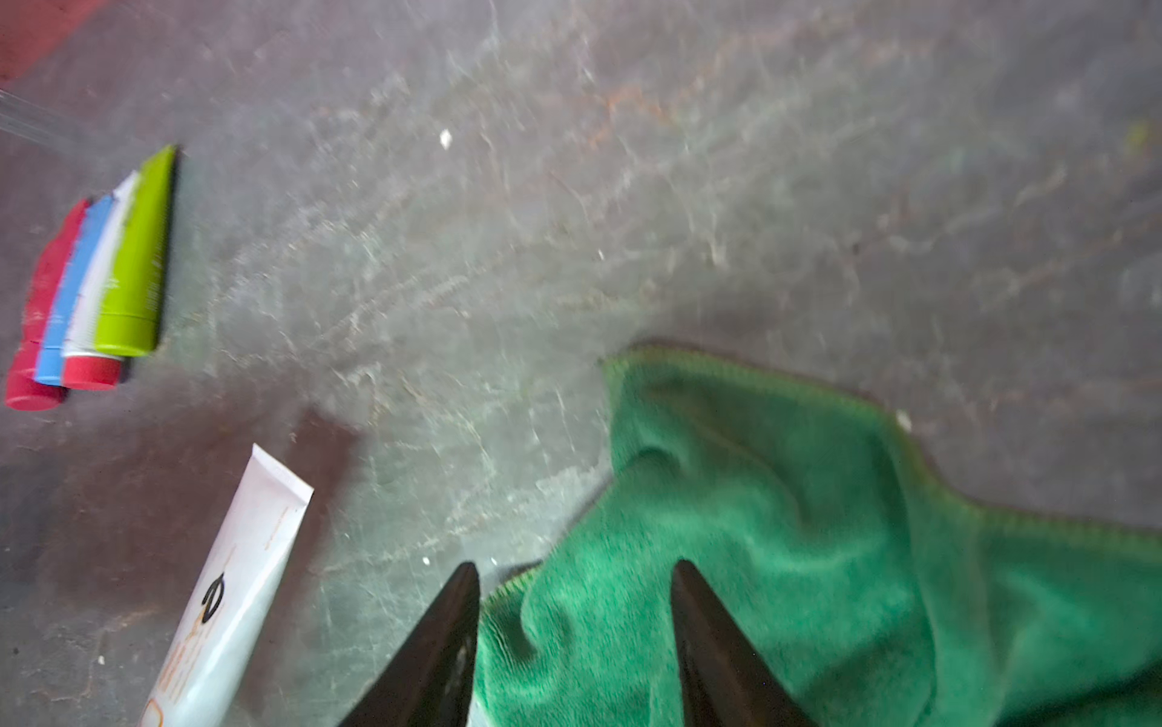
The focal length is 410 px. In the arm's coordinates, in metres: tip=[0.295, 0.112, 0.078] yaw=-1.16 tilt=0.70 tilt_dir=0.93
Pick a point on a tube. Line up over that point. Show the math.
Tube: at (238, 584)
Going straight down, the gripper lands at: (639, 524)
Gap right in the picture ≈ -0.172 m
Gap up in the picture ≈ -0.033 m
Picture right, in the arm's axes = (cos(yaw), sin(yaw)) = (cos(-1.16), sin(-1.16)) = (0.399, -0.917)
Picture up, in the arm's axes = (-sin(yaw), cos(yaw)) = (0.917, 0.399)
Move = gap right × picture right + gap up × picture up = -0.172 × (0.399, -0.917) + (-0.033) × (0.917, 0.399) = (-0.099, 0.145) m
New position = tip + move = (0.295, 0.112) + (-0.099, 0.145) = (0.196, 0.257) m
Length of the move = √((-0.099)² + 0.145²) = 0.176 m
Lined up before moving (within 0.02 m)? 0.176 ≥ 0.02, so no
